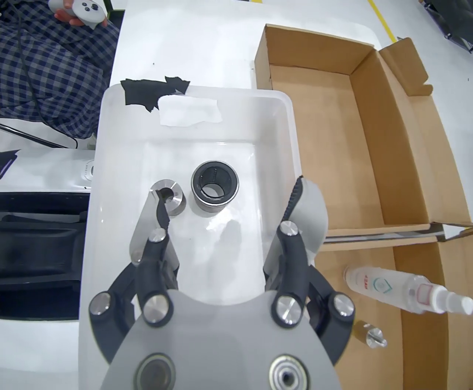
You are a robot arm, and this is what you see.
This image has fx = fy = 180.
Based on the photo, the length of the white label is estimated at 2.8 inches.
